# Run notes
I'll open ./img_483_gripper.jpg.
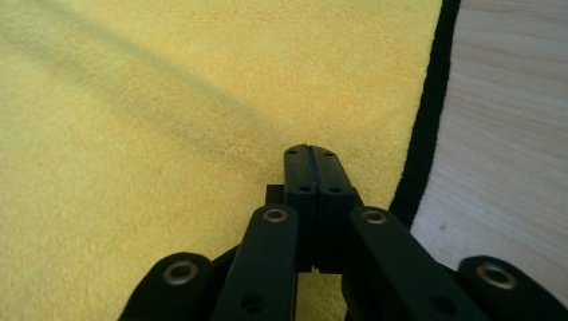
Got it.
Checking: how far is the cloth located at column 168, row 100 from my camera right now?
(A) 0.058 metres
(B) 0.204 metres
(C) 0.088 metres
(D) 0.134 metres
(D)

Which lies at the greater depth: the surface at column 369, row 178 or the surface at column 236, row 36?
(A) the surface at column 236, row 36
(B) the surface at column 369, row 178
(A)

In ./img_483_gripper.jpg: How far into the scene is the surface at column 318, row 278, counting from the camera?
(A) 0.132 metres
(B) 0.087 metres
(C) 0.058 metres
(B)

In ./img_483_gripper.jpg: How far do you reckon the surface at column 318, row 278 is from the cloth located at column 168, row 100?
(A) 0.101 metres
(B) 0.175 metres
(A)

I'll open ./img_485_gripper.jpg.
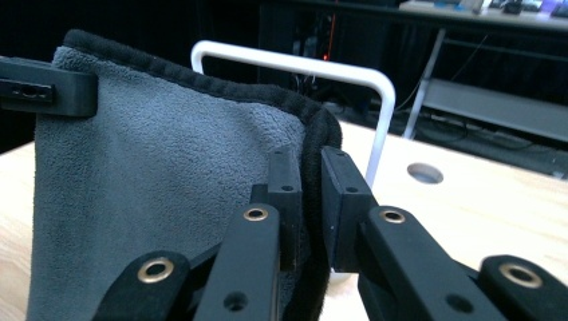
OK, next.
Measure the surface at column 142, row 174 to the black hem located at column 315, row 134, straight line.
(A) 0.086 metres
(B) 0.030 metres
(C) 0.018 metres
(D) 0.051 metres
(A)

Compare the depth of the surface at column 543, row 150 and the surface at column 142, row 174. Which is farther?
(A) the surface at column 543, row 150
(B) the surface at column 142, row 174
(A)

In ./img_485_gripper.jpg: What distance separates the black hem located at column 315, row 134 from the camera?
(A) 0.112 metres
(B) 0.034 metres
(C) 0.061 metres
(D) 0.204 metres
(A)

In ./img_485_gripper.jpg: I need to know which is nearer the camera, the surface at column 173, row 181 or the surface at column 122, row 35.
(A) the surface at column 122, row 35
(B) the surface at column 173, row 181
(B)

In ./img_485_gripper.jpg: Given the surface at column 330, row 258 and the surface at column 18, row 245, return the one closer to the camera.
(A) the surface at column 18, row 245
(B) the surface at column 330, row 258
(B)

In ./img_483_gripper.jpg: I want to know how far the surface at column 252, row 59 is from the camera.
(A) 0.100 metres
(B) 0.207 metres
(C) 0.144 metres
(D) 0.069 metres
(C)

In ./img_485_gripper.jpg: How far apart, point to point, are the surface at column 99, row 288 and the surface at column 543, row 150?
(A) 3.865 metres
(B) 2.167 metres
(B)

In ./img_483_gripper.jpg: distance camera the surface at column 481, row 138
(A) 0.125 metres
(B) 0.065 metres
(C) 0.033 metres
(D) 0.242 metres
(A)

